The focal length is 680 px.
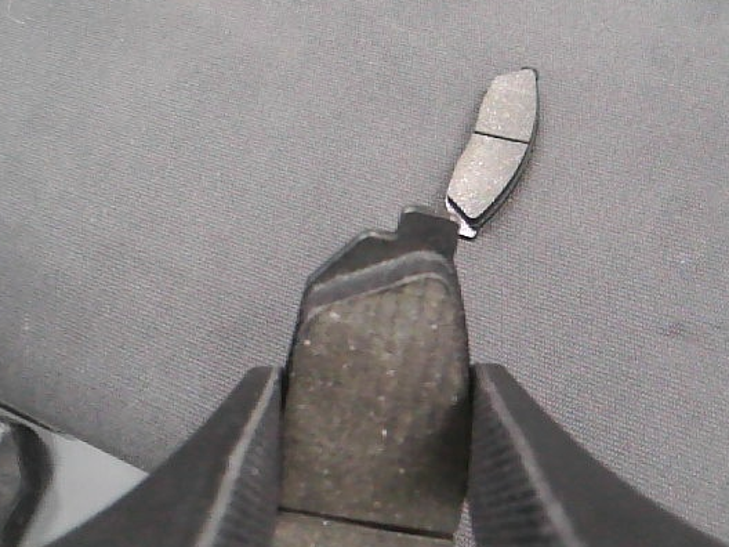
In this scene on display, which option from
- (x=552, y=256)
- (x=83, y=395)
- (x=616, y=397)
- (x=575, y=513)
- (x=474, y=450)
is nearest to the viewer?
(x=575, y=513)

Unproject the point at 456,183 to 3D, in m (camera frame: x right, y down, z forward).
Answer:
(0.053, -0.052, 0.386)

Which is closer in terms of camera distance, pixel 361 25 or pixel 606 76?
pixel 606 76

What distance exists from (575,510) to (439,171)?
340 millimetres

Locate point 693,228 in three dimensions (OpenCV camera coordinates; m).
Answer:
(0.178, -0.024, 0.367)

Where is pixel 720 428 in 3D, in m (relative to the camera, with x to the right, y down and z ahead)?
(0.172, 0.075, 0.334)

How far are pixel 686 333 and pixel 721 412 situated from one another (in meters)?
0.04

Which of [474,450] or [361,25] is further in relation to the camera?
[361,25]

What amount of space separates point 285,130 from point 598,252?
20.4cm

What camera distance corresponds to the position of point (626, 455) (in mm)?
337

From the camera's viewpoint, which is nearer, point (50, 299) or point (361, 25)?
point (50, 299)

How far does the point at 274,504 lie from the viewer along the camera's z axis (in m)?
0.11

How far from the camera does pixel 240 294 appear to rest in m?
0.40

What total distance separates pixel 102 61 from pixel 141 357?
0.22 m

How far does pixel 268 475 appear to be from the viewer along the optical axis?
0.345 feet

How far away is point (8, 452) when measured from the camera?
958mm

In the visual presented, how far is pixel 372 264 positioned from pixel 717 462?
283mm

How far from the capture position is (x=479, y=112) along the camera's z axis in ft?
1.31

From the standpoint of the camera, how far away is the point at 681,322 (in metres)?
0.35

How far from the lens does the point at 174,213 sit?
1.397 ft

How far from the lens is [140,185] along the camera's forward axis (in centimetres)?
43.7

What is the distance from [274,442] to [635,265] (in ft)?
1.00

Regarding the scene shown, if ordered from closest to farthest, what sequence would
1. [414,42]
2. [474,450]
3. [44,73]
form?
1. [474,450]
2. [414,42]
3. [44,73]
